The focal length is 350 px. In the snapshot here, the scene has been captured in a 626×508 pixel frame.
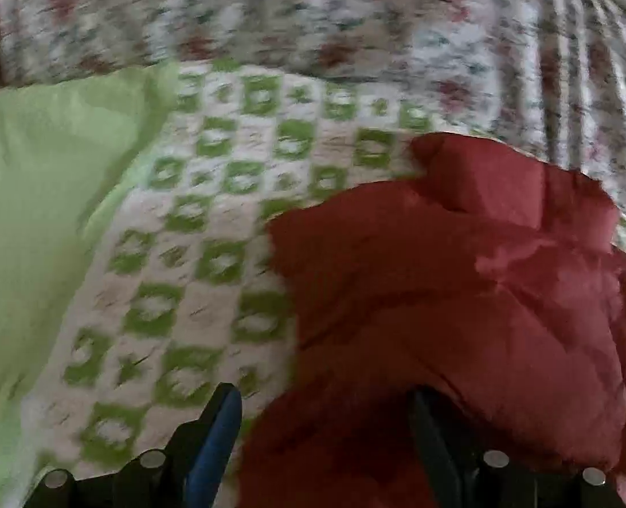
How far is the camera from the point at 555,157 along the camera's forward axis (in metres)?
0.367

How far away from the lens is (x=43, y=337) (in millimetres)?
211

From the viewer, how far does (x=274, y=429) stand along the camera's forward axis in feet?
0.566

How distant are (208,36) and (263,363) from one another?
31.9 cm

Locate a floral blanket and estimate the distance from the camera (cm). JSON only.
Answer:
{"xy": [342, 10], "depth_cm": 28.1}

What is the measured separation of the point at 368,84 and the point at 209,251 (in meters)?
0.232

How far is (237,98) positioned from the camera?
0.334 metres

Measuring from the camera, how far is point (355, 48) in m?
0.311

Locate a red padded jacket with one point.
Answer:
(485, 291)

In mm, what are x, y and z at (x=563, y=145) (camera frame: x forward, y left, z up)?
(353, -312, 150)

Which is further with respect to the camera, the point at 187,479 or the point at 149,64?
the point at 149,64

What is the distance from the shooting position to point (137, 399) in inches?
7.74

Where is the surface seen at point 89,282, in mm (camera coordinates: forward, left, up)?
(248, 182, -17)

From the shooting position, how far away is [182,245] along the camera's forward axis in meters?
0.283

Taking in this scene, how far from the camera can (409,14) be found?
27.4 cm

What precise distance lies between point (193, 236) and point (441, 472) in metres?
0.266

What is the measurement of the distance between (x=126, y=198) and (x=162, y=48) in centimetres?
17.0

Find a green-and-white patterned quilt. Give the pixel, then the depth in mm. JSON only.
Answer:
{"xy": [182, 245], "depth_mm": 284}

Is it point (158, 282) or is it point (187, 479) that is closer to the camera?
point (187, 479)

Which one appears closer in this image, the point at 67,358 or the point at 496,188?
the point at 67,358
